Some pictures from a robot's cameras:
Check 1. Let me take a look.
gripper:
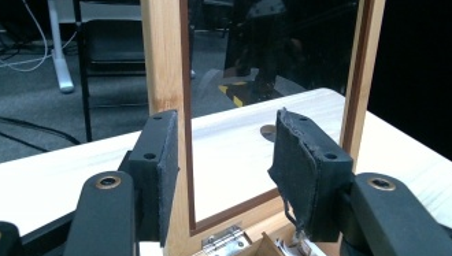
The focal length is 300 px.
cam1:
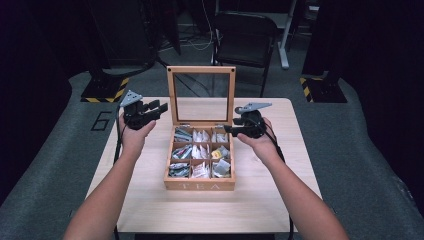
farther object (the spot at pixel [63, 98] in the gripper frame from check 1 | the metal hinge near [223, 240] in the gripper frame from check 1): the spot at pixel [63, 98] in the gripper frame from check 1
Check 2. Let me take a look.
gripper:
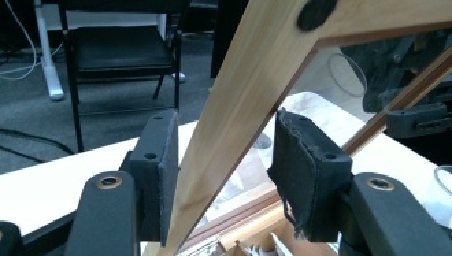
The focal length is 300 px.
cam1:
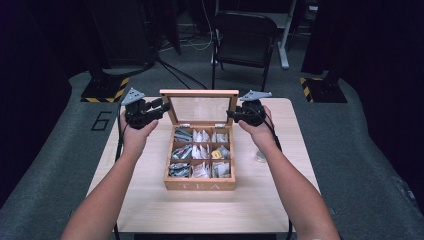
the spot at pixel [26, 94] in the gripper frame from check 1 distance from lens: 144 cm
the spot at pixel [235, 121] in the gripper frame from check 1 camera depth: 21 cm
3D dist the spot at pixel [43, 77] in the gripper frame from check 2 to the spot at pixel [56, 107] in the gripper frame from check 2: 34 cm
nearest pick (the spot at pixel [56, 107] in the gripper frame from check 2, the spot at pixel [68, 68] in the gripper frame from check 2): the spot at pixel [68, 68] in the gripper frame from check 2
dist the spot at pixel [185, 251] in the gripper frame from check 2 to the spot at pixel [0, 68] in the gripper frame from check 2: 198 cm
